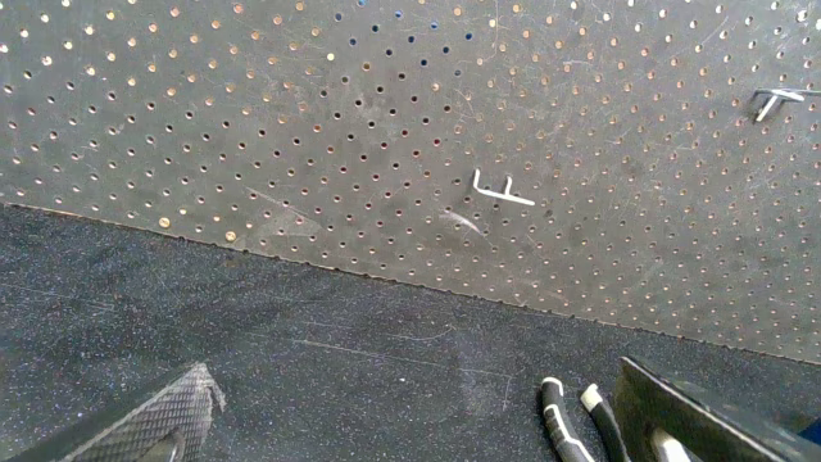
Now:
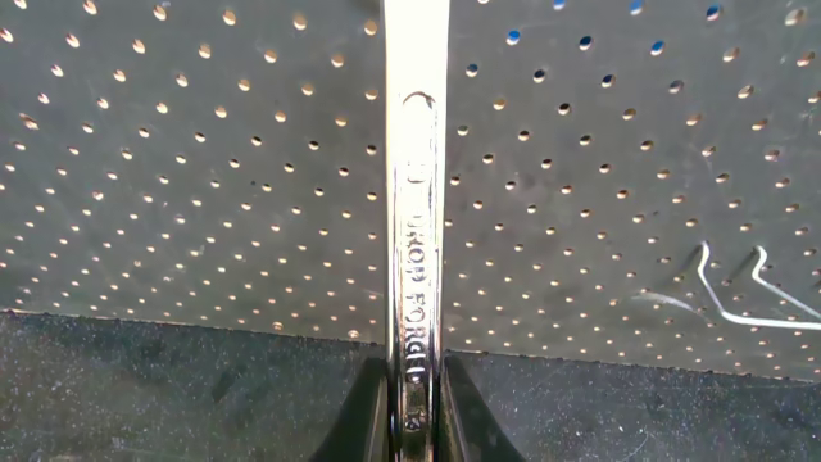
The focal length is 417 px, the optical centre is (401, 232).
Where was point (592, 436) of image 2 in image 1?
[410, 324]
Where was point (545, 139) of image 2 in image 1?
[379, 71]
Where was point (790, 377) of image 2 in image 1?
[552, 311]
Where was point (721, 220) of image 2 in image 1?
[484, 151]
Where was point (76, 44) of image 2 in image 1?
out of view
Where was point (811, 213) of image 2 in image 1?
[529, 153]
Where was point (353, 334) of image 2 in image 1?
[230, 236]
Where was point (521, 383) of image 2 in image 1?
[362, 290]
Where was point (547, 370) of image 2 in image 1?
[383, 286]
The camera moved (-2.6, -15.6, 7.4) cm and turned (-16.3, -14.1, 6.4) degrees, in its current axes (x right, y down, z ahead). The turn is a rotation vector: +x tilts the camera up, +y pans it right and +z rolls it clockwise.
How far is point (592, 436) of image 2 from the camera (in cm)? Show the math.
Same point in image 1: (410, 324)
Lens distortion: small
With the camera's turn undone = (410, 324) rotated by (16.3, 14.1, -6.4) degrees = (518, 197)
Disparity in y = 197 - 436 = -239 px
Pixels from centre = 197 - 232 = -35 px
Depth = (focal length × move down - pixels from centre × move ahead) / disparity = (417 × (-15.6) - (-35) × 7.4) / (-239) = (-6505.2 - (-259)) / (-239) = -6246.2 / (-239) = 26.1 cm
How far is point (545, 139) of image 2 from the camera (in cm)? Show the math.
Same point in image 1: (379, 71)
Lens distortion: small
With the camera's turn undone = (379, 71) rotated by (16.3, 14.1, -6.4) degrees = (459, -93)
Disparity in y = -93 - 139 = -232 px
Pixels from centre = -93 - 232 = -325 px
Depth = (focal length × move down - pixels from centre × move ahead) / disparity = (417 × (-15.6) - (-325) × 7.4) / (-232) = (-6505.2 - (-2405)) / (-232) = -4100.2 / (-232) = 17.7 cm
